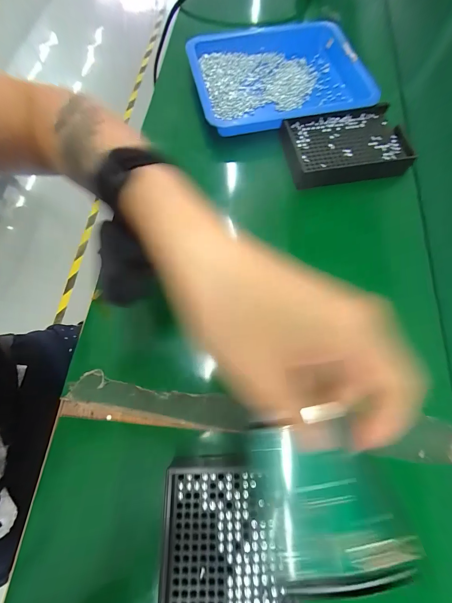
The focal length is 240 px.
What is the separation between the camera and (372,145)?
0.30 metres

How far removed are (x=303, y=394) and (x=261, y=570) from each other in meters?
0.15

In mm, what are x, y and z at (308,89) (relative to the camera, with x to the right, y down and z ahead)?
(115, -294, 339)

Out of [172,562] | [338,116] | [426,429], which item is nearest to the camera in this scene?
[172,562]

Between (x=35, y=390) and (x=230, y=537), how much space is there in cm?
28.3

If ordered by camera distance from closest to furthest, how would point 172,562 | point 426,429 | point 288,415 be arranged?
1. point 288,415
2. point 172,562
3. point 426,429

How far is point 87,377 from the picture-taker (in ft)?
0.71

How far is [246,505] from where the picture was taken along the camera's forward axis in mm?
179

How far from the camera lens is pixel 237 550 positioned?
169 mm

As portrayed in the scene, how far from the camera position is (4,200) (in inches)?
50.09

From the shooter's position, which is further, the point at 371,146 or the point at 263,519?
the point at 371,146

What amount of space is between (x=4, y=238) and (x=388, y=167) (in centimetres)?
173.7

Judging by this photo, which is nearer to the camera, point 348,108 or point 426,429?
point 426,429

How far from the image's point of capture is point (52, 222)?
4.531 feet

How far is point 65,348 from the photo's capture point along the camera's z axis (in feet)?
1.16

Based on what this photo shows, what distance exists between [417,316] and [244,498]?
11.89 inches

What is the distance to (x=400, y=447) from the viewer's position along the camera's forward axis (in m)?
0.21

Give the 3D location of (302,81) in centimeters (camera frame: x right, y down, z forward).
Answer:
(10.8, -30.8, 34.3)

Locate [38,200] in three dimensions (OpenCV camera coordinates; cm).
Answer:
(-102.7, -55.6, 133.9)

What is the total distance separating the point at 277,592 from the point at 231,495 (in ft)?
0.20

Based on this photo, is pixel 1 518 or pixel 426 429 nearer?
pixel 426 429

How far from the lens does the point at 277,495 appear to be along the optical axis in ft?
0.59

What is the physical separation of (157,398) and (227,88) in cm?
39.1
